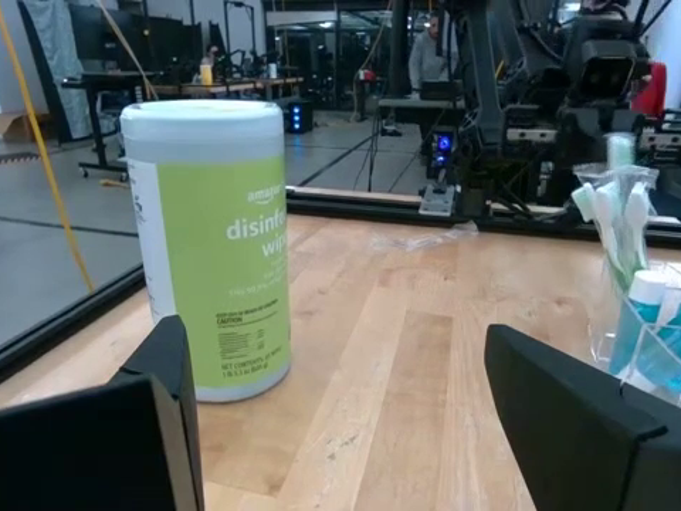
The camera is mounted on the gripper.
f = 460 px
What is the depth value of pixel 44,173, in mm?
around 5011 mm
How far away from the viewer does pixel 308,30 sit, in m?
around 4.895 m
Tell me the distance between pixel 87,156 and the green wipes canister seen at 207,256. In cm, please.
around 593.7 cm
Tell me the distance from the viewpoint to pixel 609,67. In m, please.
around 0.437 m
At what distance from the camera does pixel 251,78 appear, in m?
around 5.067 m
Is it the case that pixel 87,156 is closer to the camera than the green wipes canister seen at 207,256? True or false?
false
